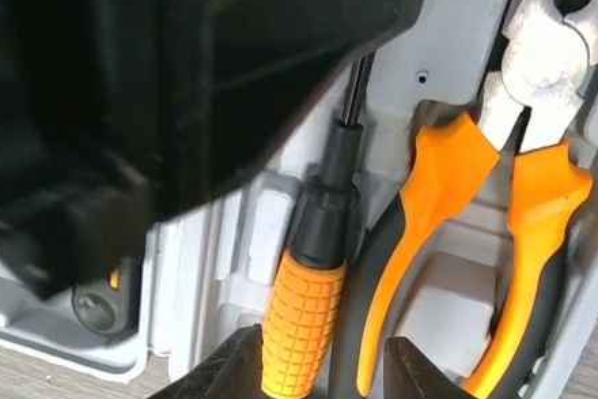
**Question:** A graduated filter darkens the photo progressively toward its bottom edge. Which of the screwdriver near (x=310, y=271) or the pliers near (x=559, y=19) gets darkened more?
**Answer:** the screwdriver

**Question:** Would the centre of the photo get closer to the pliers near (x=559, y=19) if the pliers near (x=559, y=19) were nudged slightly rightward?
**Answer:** no

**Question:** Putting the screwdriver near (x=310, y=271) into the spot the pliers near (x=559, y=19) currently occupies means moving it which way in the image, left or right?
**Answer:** right

